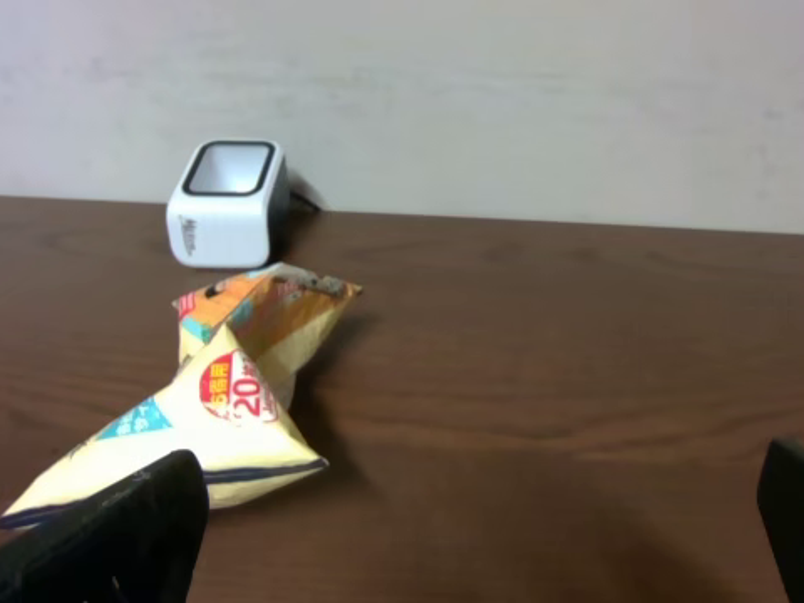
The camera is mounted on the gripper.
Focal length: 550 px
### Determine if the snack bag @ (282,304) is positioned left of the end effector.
yes

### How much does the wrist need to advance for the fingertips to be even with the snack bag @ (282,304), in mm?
208 millimeters along the approach axis.

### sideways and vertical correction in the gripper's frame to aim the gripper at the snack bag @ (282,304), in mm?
It's 110 millimeters to the left and 60 millimeters down in the gripper's frame.

